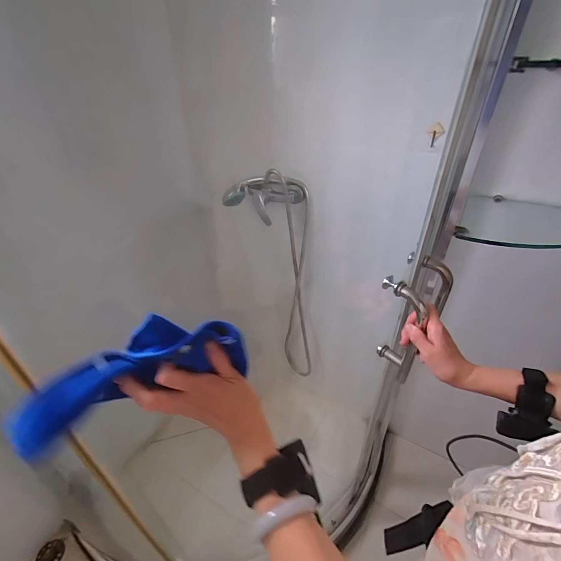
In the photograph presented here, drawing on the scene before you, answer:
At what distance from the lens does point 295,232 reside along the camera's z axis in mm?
1015

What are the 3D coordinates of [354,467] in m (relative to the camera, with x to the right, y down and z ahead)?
(0.295, 0.745, 1.245)

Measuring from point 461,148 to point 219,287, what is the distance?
852mm

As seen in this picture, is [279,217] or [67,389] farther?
[279,217]

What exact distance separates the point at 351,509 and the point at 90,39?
1528 mm

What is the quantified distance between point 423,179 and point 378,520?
3.585 ft

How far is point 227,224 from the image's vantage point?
101.7 centimetres

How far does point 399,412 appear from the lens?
1197 millimetres

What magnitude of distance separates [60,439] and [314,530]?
0.801 feet

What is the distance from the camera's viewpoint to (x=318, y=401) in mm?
1352

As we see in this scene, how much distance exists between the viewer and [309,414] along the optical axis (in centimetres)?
133.0

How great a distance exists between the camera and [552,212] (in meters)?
0.647

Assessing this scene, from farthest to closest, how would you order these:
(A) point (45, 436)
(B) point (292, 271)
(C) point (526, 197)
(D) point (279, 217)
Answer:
(B) point (292, 271) → (D) point (279, 217) → (C) point (526, 197) → (A) point (45, 436)

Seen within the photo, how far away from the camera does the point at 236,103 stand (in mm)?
761

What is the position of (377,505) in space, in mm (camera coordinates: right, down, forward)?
(336, 779, 1082)

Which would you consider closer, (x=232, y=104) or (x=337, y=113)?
(x=337, y=113)

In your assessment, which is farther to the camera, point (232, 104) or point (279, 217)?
point (279, 217)

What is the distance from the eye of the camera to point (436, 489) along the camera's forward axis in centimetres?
110.9

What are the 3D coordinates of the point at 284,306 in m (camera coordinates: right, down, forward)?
(0.017, 0.104, 1.228)

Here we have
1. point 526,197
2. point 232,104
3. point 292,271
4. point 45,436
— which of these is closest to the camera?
point 45,436

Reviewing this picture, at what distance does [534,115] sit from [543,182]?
0.155 meters

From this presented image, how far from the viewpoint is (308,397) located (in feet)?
4.440

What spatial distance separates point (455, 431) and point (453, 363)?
0.893 meters
